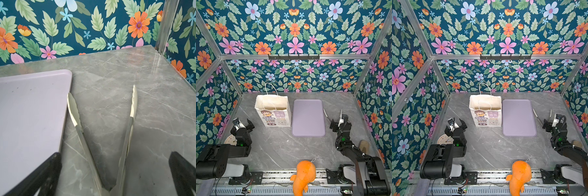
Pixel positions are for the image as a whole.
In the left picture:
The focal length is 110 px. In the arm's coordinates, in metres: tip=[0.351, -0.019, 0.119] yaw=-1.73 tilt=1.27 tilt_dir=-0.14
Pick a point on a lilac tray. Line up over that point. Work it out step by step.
Lilac tray: at (6, 110)
Going straight down, the gripper lands at: (118, 183)
Error right in the image: about -0.267 m
Error up in the image: about 0.136 m
Image right, in the arm's axes = (cos(yaw), sin(yaw)) = (cos(-1.73), sin(-1.73)) = (-0.159, -0.987)
Image up, in the arm's axes = (-sin(yaw), cos(yaw)) = (0.987, -0.159)
Move = error right * image right + error up * image up = -0.267 * (-0.159, -0.987) + 0.136 * (0.987, -0.159) = (0.177, 0.242) m
Target = tip + move = (0.351, -0.019) + (0.177, 0.242) = (0.528, 0.223) m
Length of the move = sqrt(0.177^2 + 0.242^2) = 0.300 m
Lined up before moving (within 0.02 m)? 0.300 >= 0.02, so no
